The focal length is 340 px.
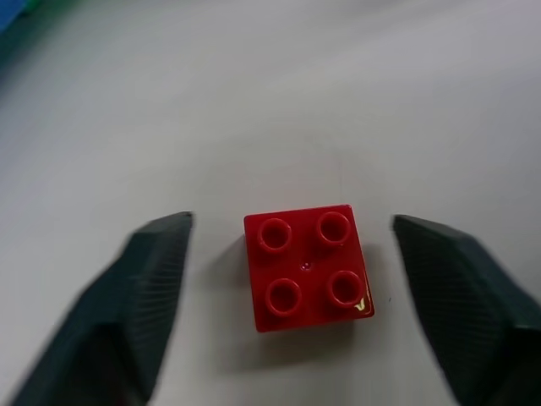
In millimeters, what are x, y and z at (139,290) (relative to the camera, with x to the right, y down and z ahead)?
(-25, 17, 64)

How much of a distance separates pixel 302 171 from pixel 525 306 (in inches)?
2.95

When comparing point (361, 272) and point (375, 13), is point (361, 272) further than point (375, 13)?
No

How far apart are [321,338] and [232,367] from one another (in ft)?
0.090

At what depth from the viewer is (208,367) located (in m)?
0.094

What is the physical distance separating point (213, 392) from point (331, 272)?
4.7cm

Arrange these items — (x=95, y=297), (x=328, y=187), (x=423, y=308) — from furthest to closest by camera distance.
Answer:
(x=328, y=187)
(x=423, y=308)
(x=95, y=297)

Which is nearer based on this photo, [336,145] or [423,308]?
[423,308]

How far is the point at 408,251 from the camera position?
3.72 inches

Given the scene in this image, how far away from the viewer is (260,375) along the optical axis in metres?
0.095

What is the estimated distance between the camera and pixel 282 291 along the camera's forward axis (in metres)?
0.091

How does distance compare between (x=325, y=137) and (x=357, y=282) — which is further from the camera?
(x=325, y=137)

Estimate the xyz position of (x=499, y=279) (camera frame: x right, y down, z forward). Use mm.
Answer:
(46, 15, 66)

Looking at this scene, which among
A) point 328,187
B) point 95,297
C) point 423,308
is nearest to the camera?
point 95,297

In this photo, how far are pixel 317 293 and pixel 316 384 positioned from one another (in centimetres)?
2.7

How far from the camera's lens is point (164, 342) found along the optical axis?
0.077 meters

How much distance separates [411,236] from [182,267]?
64 millimetres

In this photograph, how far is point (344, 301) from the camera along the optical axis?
0.089 metres

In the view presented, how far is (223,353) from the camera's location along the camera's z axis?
0.317ft

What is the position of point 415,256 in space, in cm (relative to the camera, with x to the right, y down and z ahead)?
(3.9, 1.4, 9.0)

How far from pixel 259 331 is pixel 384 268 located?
0.143 ft

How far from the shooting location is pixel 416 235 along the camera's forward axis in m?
0.090

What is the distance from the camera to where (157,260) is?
0.238ft
